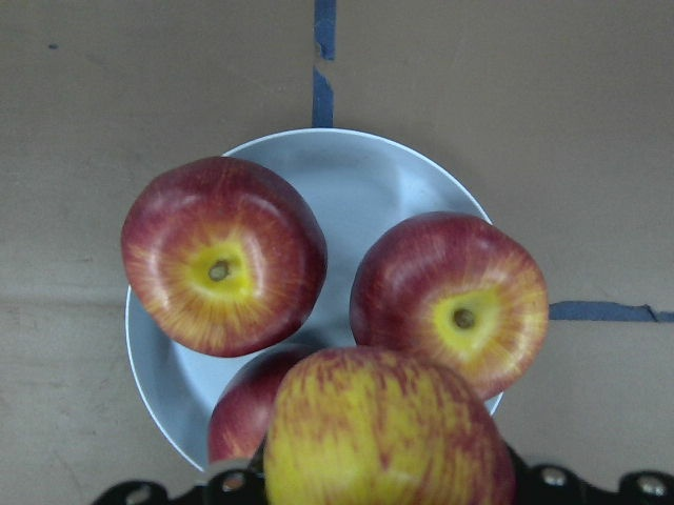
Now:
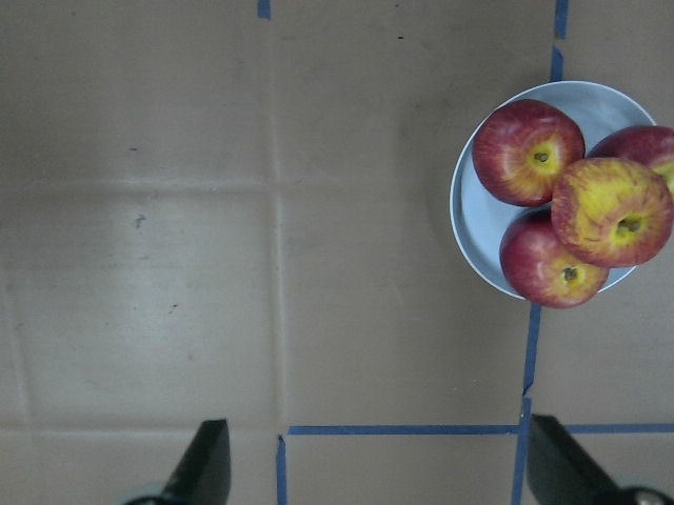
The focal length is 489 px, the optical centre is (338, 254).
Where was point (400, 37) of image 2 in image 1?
[52, 45]
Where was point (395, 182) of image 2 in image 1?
[58, 287]
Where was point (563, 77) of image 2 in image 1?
[333, 122]
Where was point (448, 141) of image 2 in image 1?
hidden
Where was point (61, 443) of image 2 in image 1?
out of view
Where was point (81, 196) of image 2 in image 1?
out of view
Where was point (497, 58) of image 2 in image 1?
[220, 87]
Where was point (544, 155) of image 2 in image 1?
[221, 266]
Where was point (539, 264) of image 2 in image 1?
hidden
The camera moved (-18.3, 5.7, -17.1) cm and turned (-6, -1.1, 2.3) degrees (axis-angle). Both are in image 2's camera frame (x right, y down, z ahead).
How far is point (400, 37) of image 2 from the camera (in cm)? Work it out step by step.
Match in image 1: (52, 45)
Lens distortion: small
Without the rotation = (52, 45) rotated by (6, 1.1, -2.3) degrees = (41, -4)
Disparity in x = 41 − 400 = -359 px
Pixels from centre = 41 − 338 = -297 px
Depth = (focal length × move right − pixels from centre × move ahead) ÷ disparity = (489 × (-18.3) − (-297) × (-17.1)) ÷ (-359) = (-8948.7 − 5078.7) ÷ (-359) = -14027.4 ÷ (-359) = 39.1 cm
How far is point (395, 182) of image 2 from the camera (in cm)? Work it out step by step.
Match in image 1: (58, 287)
Lens distortion: small
Without the rotation = (58, 287) rotated by (6, 1.1, -2.3) degrees = (72, 247)
Disparity in x = 72 − 395 = -323 px
Pixels from centre = 72 − 338 = -266 px
Depth = (focal length × move right − pixels from centre × move ahead) ÷ disparity = (489 × (-18.3) − (-266) × (-17.1)) ÷ (-323) = (-8948.7 − 4548.6) ÷ (-323) = -13497.3 ÷ (-323) = 41.8 cm
